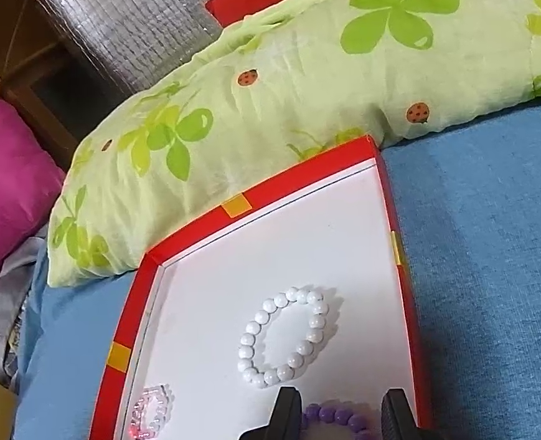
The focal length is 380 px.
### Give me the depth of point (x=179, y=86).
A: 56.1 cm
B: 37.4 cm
A

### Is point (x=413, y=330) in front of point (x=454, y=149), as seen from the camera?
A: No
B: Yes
B

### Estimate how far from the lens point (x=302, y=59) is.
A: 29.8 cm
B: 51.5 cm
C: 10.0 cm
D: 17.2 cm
A

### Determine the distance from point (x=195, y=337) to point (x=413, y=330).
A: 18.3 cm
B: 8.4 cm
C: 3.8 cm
A

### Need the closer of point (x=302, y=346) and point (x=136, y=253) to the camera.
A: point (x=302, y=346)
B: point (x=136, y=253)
A

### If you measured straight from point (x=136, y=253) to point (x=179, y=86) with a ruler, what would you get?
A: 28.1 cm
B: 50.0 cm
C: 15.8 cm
A

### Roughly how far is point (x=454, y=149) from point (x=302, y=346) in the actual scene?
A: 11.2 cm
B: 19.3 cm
B

